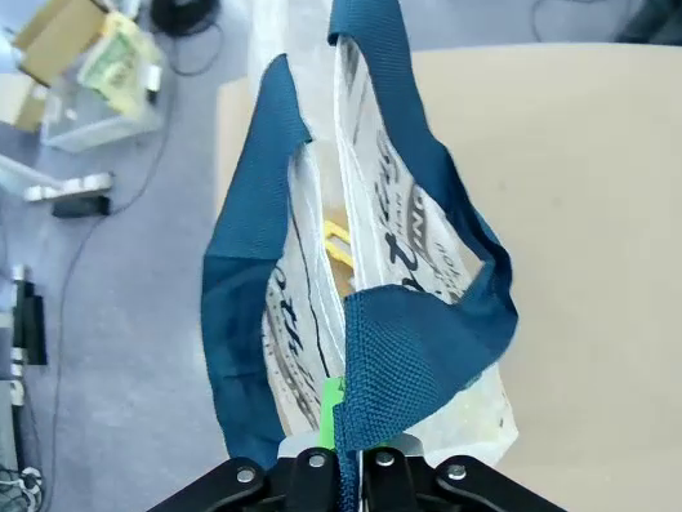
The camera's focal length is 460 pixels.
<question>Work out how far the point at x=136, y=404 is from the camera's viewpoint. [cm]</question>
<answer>152.1 cm</answer>
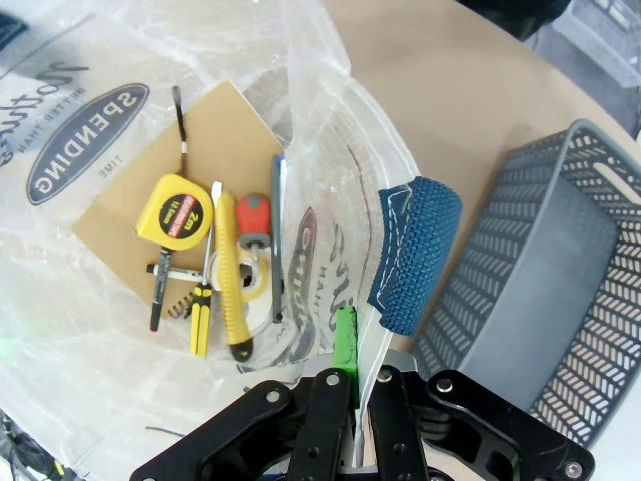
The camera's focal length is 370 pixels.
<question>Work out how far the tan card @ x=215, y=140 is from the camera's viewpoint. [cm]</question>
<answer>21.8 cm</answer>
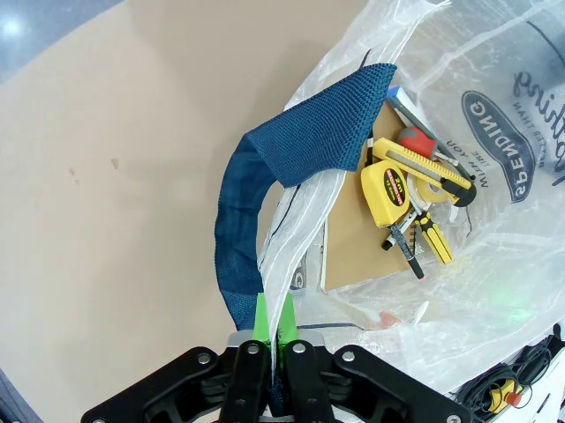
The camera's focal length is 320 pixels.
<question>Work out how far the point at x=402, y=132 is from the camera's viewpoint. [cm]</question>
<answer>22.6 cm</answer>
